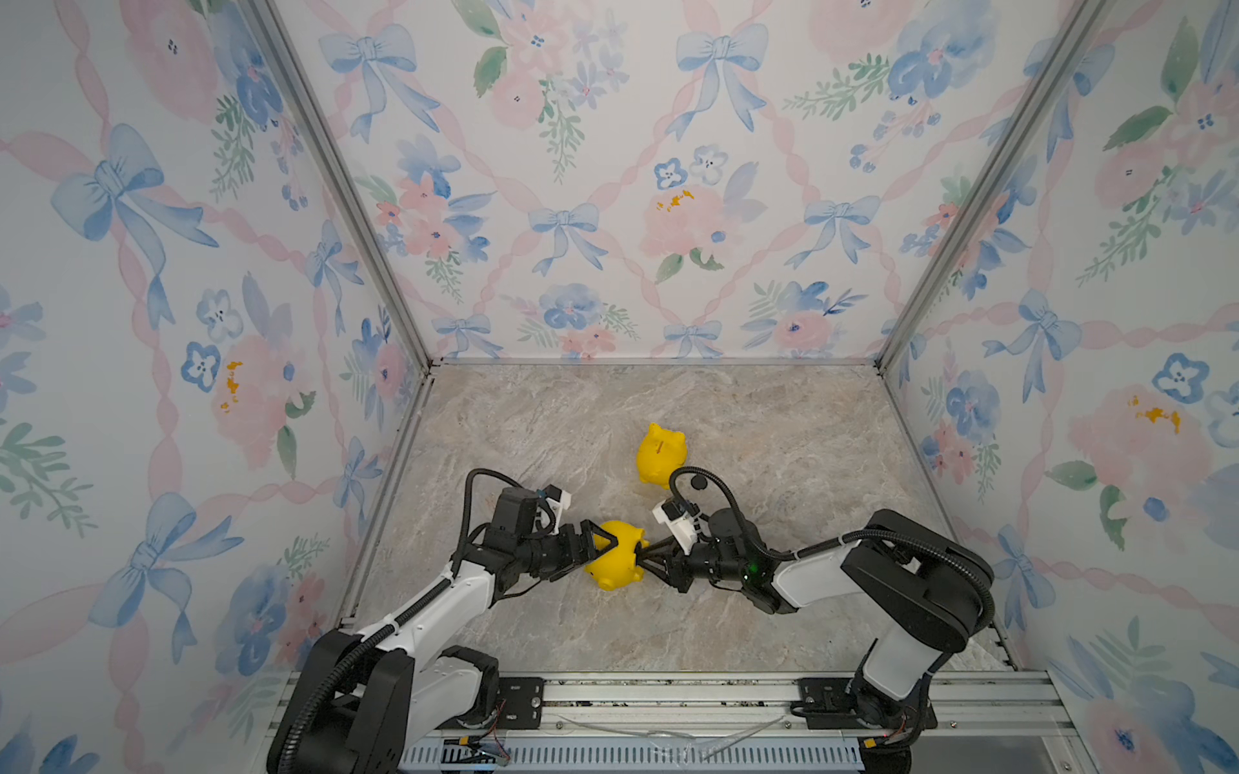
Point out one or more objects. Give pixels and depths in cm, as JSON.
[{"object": "aluminium base rail", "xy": [647, 714], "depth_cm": 75.2}]
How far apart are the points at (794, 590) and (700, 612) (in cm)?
24.7
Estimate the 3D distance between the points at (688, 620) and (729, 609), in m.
0.076
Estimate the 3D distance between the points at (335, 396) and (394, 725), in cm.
66.4
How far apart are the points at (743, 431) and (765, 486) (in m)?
0.145
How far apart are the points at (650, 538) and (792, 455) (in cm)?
37.5
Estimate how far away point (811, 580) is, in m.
0.616
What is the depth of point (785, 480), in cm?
102.2
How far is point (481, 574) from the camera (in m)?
0.609
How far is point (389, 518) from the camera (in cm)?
98.2
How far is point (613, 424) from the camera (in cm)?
111.0
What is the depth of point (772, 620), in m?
0.841
